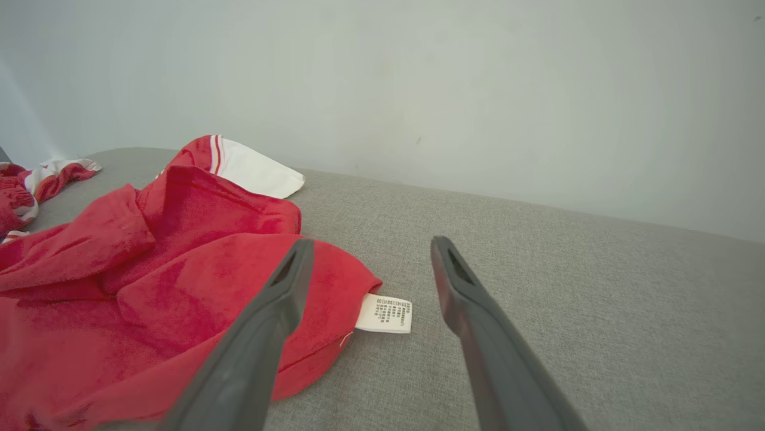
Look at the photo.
Input: What gripper opening do I need for the small tag (millimeters)?
Output: about 32 millimeters
Input: distance from camera to the small tag (millimeters)?
Output: about 181 millimeters
